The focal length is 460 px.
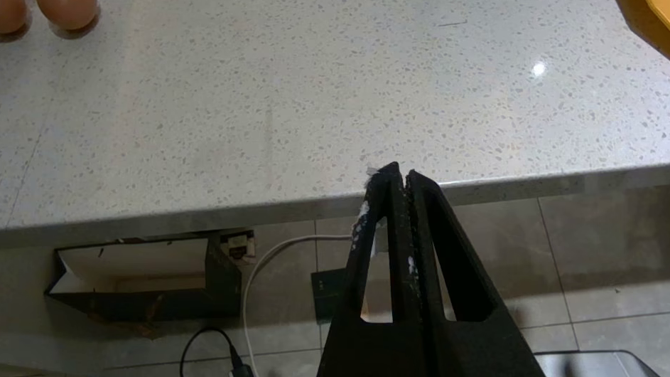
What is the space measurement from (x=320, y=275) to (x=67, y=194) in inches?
34.07

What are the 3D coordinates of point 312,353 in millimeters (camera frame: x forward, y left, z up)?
(1073, 52, -384)

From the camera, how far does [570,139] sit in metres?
0.33

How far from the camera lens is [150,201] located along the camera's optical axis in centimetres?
33.1

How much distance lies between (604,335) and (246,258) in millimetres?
885

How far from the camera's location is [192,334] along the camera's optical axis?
1.12m

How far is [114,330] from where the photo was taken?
3.729ft

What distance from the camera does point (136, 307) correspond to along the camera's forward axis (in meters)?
1.02

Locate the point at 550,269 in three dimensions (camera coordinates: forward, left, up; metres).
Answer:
(1.132, -0.542, -0.204)

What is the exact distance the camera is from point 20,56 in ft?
1.31

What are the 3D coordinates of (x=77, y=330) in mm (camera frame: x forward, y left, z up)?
(1036, 566, -311)

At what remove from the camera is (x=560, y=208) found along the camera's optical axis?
3.952ft

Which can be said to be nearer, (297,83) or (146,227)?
(146,227)

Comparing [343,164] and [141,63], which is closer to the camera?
[343,164]

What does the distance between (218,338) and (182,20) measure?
87.9 cm

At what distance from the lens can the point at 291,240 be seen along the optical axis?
47.73 inches

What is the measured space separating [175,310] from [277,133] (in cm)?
84.3

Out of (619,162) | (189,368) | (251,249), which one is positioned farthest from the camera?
(251,249)

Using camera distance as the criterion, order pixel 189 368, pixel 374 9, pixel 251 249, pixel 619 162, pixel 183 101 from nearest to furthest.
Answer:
1. pixel 619 162
2. pixel 183 101
3. pixel 374 9
4. pixel 189 368
5. pixel 251 249

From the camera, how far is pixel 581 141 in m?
0.33

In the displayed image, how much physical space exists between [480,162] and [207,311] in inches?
35.41

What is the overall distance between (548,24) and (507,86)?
78 millimetres
